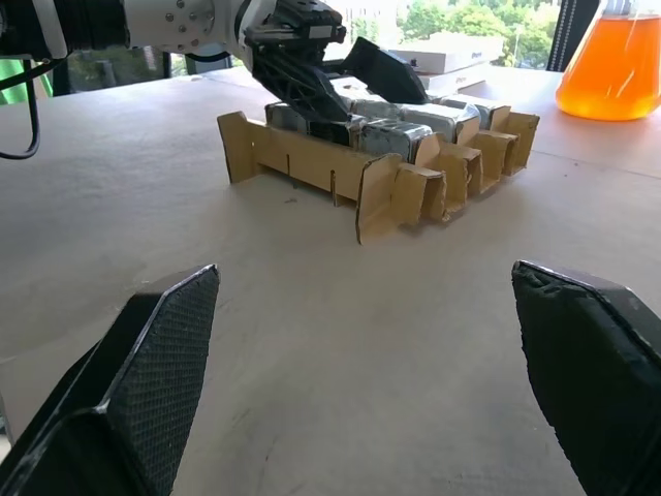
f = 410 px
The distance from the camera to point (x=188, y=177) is 33.8 cm.
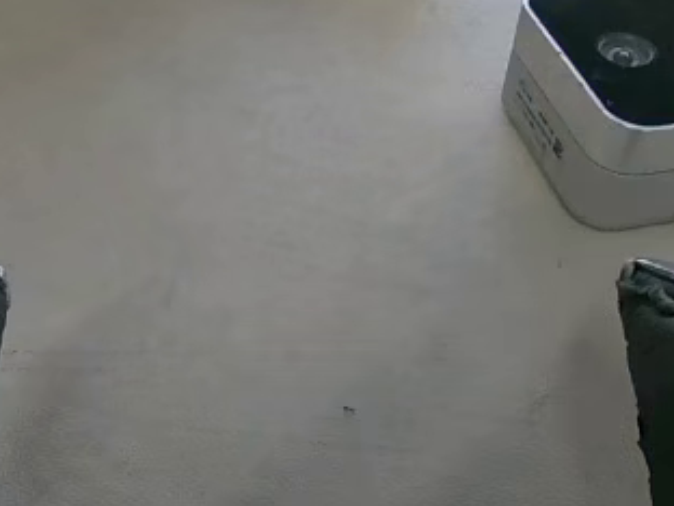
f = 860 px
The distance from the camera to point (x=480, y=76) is 17.5 cm.
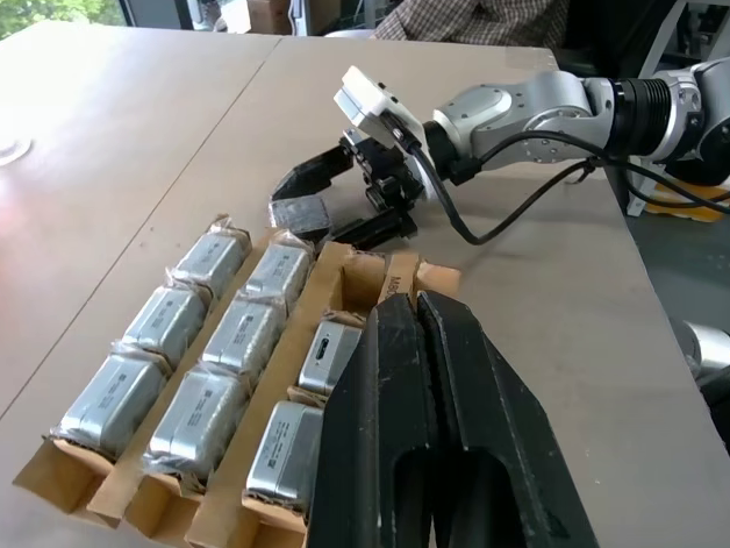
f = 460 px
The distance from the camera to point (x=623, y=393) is 25.6 cm.
